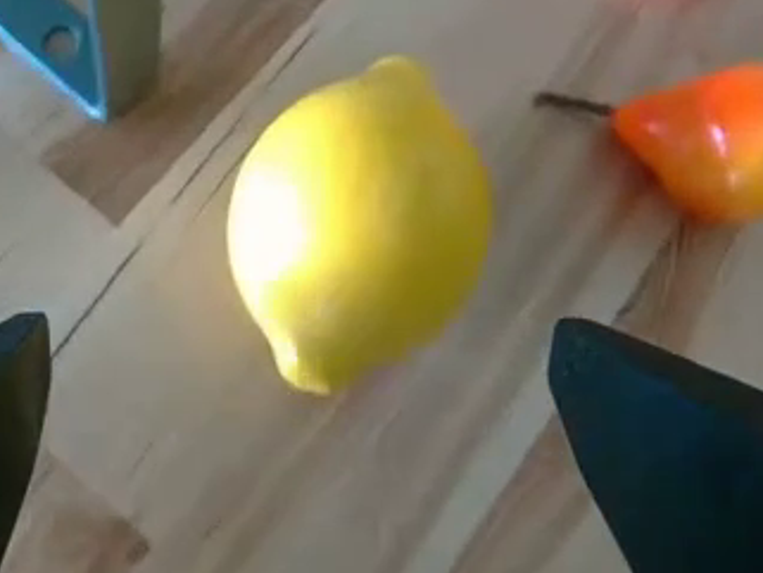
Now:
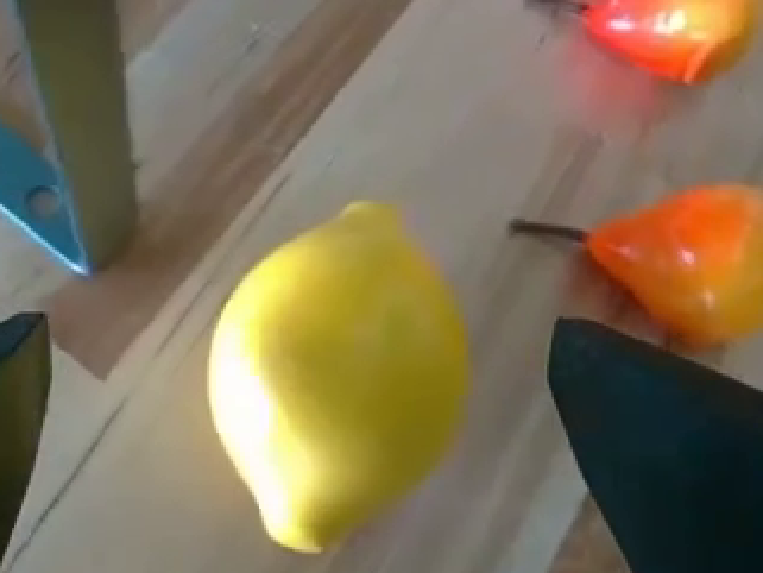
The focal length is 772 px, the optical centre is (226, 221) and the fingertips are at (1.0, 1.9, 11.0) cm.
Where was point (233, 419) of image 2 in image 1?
[249, 271]
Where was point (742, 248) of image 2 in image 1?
out of view
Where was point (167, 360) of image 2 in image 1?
[184, 206]
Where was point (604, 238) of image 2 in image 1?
[632, 115]
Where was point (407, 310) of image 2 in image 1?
[435, 170]
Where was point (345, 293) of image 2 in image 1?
[374, 149]
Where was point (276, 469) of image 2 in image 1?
[293, 319]
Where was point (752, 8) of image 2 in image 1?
out of view
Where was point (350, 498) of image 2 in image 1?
[362, 351]
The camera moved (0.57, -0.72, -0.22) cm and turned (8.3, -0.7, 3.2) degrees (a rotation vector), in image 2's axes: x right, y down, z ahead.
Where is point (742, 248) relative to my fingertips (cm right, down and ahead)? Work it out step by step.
In image 1: out of view, so can't triangulate
Depth by eye ~ 14.1 cm
Right of the camera = (x - centre x) * depth / focal length = (742 - 226) * 14.1 / 772 = 9.4 cm
Down from the camera = (y - centre y) * depth / focal length = (248 - 221) * 14.1 / 772 = 0.5 cm
Offset = (right, down, depth) - fingertips = (9.4, 0.5, 14.1) - (1.0, 1.9, 11.0) = (8.4, -1.4, 3.1) cm
Is that point where the fingertips would close? no
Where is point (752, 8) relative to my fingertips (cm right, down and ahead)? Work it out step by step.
In image 1: out of view, so can't triangulate
Depth by eye ~ 16.7 cm
Right of the camera ~ 11.5 cm
Down from the camera ~ -4.7 cm
Offset = (right, down, depth) - fingertips = (11.5, -4.7, 16.7) - (1.0, 1.9, 11.0) = (10.5, -6.6, 5.7) cm
Is that point where the fingertips would close? no
